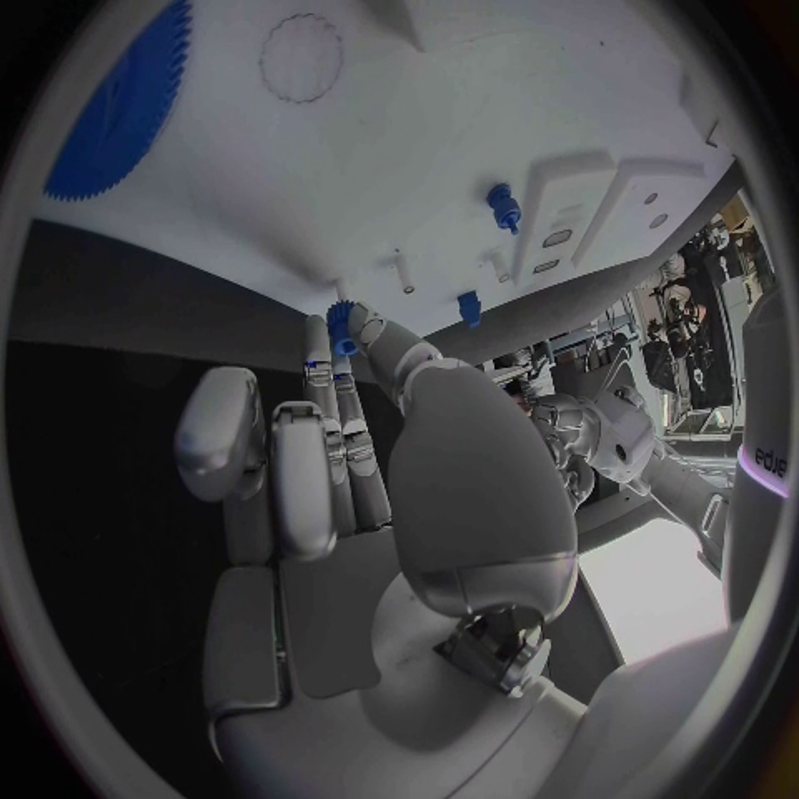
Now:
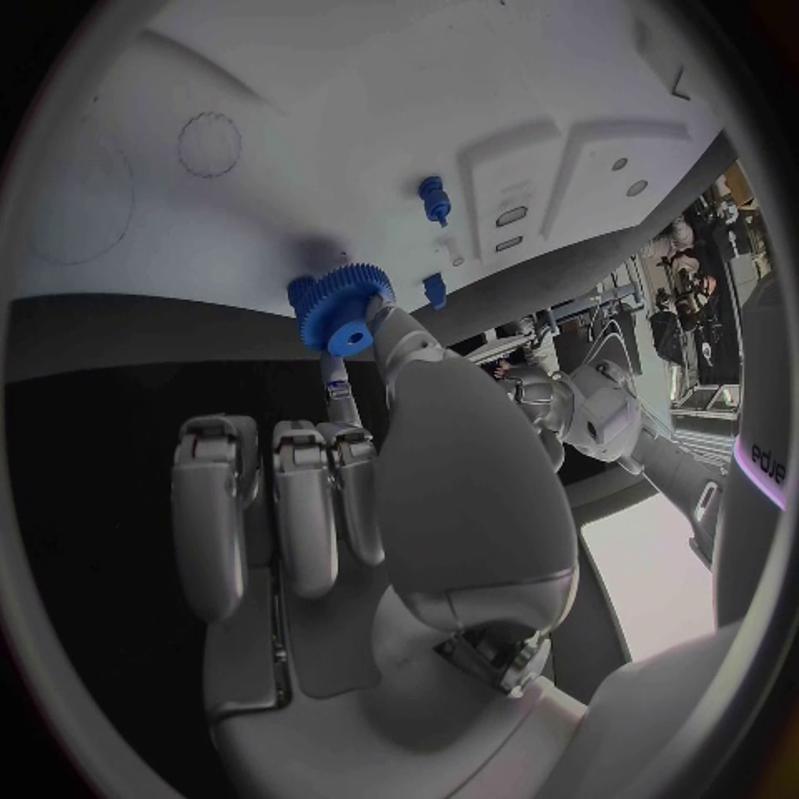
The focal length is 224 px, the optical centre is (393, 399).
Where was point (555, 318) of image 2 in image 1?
[552, 350]
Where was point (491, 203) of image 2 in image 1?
[546, 222]
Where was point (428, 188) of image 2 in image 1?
[500, 195]
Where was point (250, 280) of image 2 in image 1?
[284, 264]
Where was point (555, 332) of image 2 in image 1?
[551, 363]
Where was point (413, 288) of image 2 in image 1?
[448, 304]
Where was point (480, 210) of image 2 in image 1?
[535, 228]
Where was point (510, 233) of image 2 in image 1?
[550, 256]
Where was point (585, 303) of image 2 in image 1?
[581, 335]
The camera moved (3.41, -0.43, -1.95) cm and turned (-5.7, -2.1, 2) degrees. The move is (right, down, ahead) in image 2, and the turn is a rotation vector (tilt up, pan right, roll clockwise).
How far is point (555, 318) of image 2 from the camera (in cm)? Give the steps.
Same point in image 1: (552, 350)
Lens distortion: too large to triangulate
Depth by eye ≈ 103.8 cm
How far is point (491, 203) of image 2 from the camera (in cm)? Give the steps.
Same point in image 1: (546, 222)
Lens distortion: too large to triangulate
Depth by eye ≈ 10.9 cm
